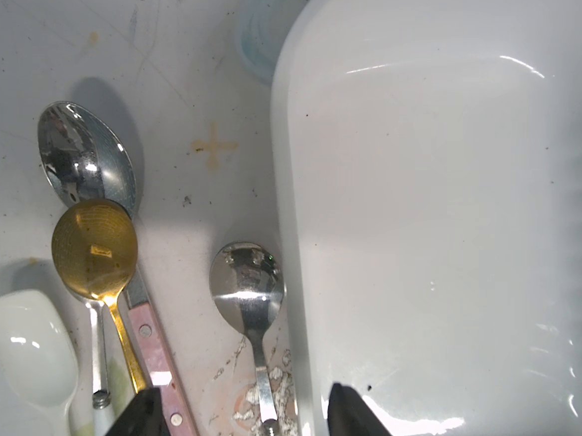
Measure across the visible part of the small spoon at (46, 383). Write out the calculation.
Real size ≈ 3.3 cm
Edges: (17, 395), (77, 371)
Size in pixels = √((77 − 17)² + (395 − 371)²) = 65 px
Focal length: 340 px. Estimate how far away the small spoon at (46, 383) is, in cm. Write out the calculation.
Depth = focal length × real size / size in pixels = 340 × 3.3 / 65 = 17.3 cm
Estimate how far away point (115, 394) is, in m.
0.179
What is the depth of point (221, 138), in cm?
17.5
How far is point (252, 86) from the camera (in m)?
0.173
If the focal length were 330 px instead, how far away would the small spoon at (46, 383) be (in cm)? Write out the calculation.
Depth = focal length × real size / size in pixels = 330 × 3.3 / 65 = 16.8 cm
